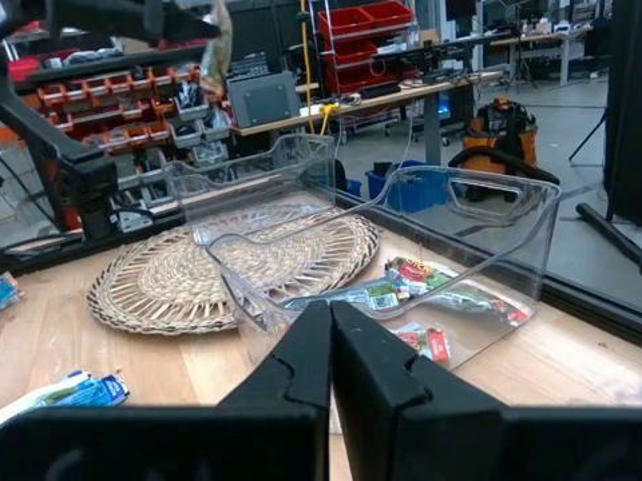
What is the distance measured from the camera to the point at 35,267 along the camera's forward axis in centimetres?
65.0

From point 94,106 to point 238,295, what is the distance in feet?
7.874

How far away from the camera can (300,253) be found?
551 mm

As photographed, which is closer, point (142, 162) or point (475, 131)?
point (142, 162)

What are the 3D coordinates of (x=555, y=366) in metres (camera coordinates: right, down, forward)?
(0.165, 0.090, 0.318)

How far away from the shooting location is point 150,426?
3.4 centimetres

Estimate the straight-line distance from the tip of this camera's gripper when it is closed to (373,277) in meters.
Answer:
0.370

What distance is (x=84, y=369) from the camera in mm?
394

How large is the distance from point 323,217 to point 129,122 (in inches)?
83.83

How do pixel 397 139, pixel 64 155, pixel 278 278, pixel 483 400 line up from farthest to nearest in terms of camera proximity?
pixel 397 139 > pixel 64 155 > pixel 278 278 > pixel 483 400

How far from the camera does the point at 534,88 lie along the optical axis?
17.801 ft

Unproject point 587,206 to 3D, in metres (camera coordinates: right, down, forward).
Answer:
(1.443, -0.185, 2.466)

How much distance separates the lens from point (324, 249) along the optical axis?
55.2 cm

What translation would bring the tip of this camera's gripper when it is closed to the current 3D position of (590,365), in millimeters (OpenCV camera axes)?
(185, 68, 206)

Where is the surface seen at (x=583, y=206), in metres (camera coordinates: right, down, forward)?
(1.424, -0.185, 2.470)

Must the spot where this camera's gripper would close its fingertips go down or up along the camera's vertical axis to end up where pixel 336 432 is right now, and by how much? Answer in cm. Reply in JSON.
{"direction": "down", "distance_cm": 11.0}

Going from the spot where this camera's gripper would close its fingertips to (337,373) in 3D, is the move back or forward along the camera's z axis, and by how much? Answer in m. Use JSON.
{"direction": "back", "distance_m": 0.020}

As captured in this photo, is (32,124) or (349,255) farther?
(32,124)

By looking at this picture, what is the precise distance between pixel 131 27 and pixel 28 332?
401 mm

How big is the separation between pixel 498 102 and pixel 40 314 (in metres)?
2.891

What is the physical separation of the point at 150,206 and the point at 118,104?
182.8 centimetres

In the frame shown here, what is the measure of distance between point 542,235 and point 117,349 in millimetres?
406

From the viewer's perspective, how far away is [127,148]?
7.695 ft

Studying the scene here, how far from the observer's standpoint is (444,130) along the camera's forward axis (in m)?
3.815

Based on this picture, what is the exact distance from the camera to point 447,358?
335 mm

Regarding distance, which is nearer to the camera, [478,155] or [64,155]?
[64,155]

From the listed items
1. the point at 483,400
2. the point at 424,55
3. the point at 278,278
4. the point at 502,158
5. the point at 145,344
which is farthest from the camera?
the point at 424,55
